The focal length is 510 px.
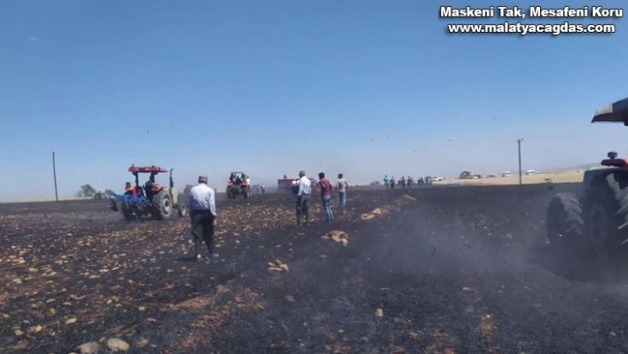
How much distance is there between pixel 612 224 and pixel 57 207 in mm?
44620

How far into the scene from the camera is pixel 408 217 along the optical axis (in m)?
19.3

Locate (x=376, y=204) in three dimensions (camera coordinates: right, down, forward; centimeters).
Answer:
(330, 145, 2683)

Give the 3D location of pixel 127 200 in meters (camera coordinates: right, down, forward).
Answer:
(-7.84, 1.01, 21.33)

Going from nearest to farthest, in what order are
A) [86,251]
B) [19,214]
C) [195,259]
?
[195,259], [86,251], [19,214]

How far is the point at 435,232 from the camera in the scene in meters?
15.0

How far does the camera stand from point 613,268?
28.5 ft

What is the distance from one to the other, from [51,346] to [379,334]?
3649 mm

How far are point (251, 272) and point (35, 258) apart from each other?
6399 millimetres

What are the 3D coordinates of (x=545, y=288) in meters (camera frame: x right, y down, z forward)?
(3.59, 1.73, 7.86)

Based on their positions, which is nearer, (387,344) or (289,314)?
(387,344)

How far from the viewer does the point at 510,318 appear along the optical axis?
21.2 ft

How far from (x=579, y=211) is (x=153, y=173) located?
17.8 meters

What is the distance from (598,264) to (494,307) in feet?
11.6

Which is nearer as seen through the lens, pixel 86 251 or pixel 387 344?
pixel 387 344

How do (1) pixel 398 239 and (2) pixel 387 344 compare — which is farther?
(1) pixel 398 239

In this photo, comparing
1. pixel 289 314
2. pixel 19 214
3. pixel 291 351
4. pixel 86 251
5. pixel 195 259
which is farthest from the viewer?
pixel 19 214

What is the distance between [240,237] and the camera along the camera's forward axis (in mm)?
14547

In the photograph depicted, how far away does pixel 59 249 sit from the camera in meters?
13.6

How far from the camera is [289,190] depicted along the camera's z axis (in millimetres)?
65062

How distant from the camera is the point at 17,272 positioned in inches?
402

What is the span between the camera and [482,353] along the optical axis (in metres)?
5.30

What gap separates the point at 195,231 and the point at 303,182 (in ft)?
20.9
